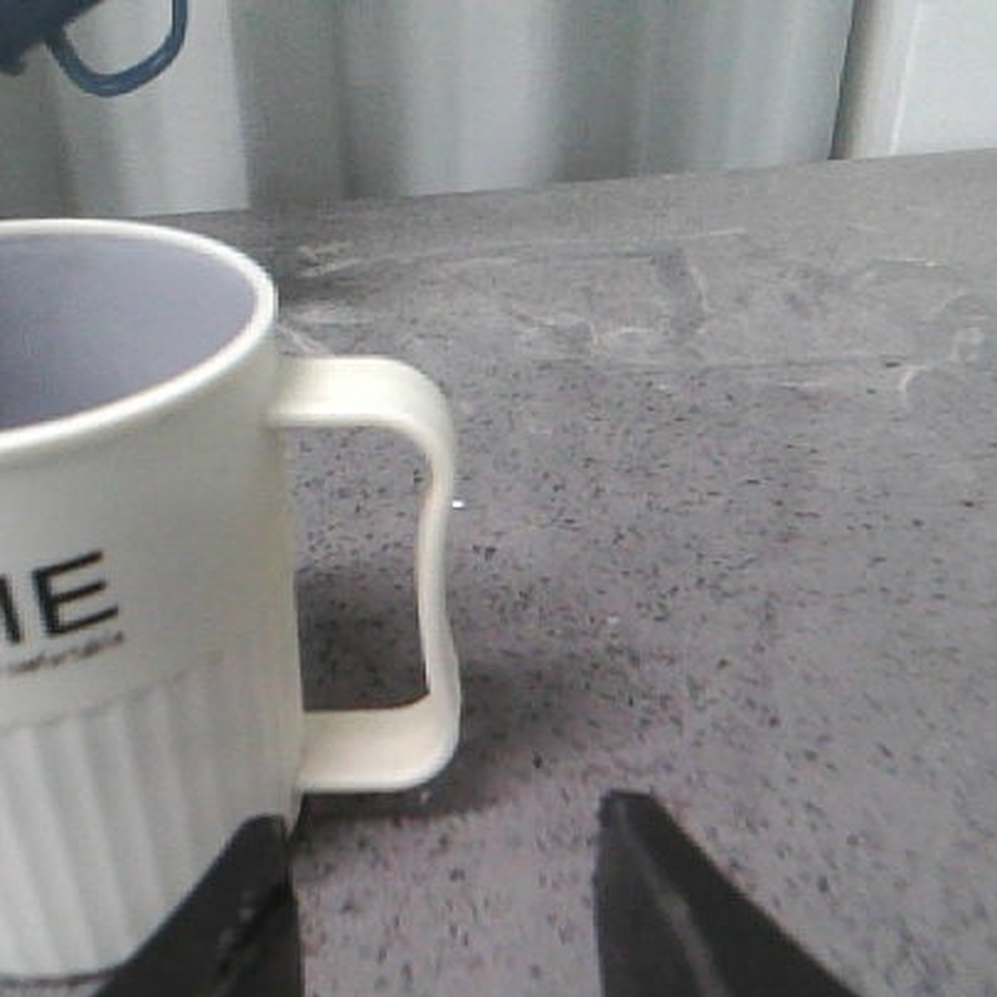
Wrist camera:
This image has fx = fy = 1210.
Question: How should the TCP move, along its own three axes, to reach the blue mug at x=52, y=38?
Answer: Left by 10.5 cm, up by 8.8 cm and forward by 25.8 cm.

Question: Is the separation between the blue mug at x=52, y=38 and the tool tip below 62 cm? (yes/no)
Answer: Yes.

